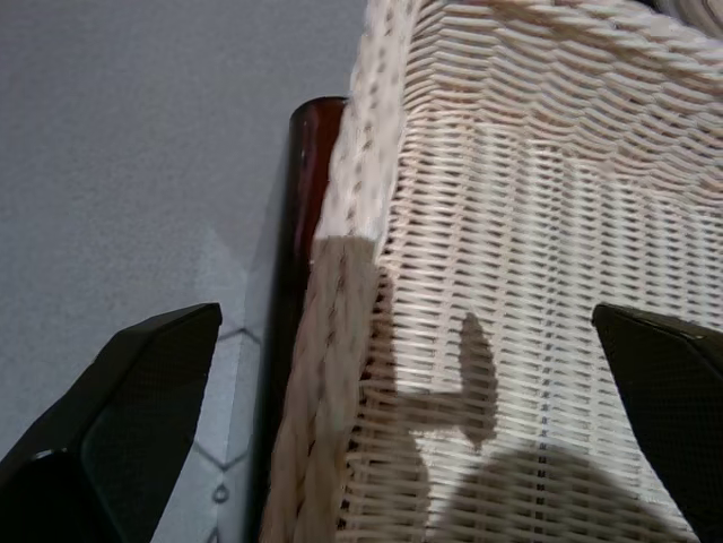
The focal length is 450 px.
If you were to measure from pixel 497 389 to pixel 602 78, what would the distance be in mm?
133

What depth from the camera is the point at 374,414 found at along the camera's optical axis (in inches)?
6.95

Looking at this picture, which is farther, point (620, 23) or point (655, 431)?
point (620, 23)

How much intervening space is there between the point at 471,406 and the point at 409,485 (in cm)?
4.0

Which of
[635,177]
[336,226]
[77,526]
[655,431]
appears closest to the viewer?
[77,526]

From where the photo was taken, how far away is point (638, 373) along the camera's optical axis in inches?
3.60

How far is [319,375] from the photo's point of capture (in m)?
0.125

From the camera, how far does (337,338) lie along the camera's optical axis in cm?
12.7

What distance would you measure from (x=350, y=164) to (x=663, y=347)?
100 millimetres

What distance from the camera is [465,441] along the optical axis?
181mm

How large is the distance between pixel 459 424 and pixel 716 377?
0.391 feet

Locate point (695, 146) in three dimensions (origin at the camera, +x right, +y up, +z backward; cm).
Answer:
(14.7, 5.7, -19.1)

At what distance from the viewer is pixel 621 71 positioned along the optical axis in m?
0.172

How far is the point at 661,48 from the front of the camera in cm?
16.3

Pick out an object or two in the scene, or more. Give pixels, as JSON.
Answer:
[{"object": "dark wooden bar", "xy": [296, 249]}]

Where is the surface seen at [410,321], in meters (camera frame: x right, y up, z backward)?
(0.022, -0.019, -0.184)

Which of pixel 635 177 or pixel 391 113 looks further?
pixel 635 177

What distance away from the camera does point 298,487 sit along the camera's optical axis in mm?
120
